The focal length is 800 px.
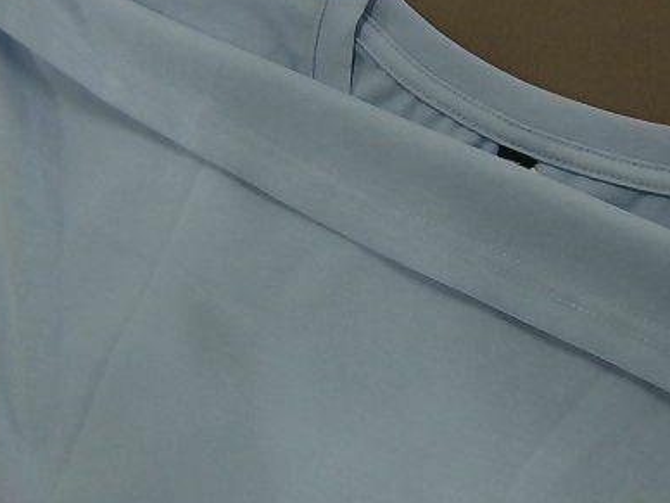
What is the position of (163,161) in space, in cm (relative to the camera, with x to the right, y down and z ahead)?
(-7.3, -3.8, 34.7)

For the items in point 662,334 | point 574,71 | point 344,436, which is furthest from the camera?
point 344,436

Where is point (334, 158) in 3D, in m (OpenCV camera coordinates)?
(0.000, -0.036, 0.310)

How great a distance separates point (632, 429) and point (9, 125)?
0.294 m

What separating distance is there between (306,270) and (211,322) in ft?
0.152

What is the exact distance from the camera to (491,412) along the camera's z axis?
28.9cm

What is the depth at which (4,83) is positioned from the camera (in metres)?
0.375

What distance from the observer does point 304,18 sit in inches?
12.75

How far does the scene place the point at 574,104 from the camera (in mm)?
284

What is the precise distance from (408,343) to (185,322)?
0.096 m

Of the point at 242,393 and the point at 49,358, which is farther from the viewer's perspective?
the point at 49,358

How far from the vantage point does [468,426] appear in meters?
0.291

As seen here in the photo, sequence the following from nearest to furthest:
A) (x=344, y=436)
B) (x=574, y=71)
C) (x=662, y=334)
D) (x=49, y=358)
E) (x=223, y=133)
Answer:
(x=662, y=334) < (x=574, y=71) < (x=344, y=436) < (x=223, y=133) < (x=49, y=358)

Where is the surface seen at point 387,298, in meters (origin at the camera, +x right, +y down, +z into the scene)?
(0.020, 0.018, 0.307)

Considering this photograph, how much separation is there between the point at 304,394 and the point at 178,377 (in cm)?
5.6

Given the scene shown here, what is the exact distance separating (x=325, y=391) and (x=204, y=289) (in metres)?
0.067

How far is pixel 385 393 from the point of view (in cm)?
30.3

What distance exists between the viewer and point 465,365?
0.294 meters

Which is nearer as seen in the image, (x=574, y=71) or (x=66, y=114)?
(x=574, y=71)

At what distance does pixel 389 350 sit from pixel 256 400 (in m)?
0.059

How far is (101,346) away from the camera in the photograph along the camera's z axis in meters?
0.351

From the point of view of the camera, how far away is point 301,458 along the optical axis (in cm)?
31.2

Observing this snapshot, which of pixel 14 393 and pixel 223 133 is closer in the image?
pixel 223 133
